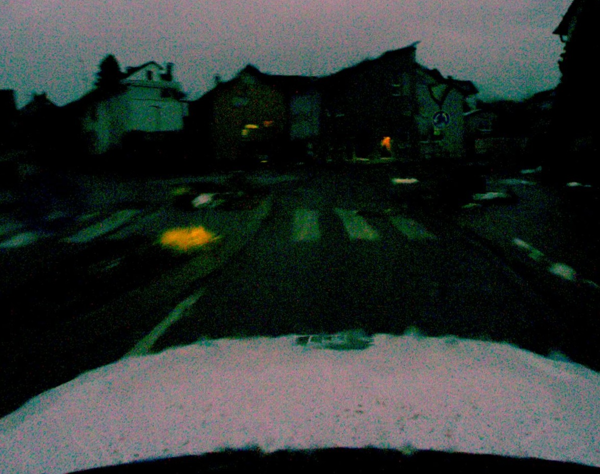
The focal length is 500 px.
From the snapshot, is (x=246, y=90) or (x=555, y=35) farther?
(x=246, y=90)

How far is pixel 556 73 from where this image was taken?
1710 cm

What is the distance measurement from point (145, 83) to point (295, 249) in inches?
1513

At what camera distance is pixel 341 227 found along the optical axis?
944 centimetres

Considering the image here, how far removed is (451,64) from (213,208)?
27.8ft

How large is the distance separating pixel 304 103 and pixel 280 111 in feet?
28.5

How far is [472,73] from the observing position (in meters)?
14.4

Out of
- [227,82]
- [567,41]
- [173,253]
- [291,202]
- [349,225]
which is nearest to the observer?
[173,253]

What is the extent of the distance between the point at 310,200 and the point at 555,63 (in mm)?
10669

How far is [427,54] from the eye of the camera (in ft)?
48.0

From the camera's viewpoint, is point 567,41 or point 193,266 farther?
point 567,41

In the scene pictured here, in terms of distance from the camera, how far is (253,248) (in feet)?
25.0

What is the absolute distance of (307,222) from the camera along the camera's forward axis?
33.3 ft

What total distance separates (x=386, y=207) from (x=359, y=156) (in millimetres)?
32080

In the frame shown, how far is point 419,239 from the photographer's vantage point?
8.29 metres

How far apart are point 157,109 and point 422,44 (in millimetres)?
32507

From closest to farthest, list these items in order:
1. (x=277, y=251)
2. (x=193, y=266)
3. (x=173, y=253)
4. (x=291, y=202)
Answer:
(x=193, y=266), (x=173, y=253), (x=277, y=251), (x=291, y=202)

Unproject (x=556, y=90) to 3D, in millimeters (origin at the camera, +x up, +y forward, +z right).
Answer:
(5273, 17374, 9557)

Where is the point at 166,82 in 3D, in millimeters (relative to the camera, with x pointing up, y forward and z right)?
(14244, 45843, -12555)

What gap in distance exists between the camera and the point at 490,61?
46.1ft

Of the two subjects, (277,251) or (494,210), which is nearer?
(277,251)

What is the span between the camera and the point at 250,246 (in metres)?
7.76

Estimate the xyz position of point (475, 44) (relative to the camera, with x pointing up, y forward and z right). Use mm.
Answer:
(5716, 14154, 5359)
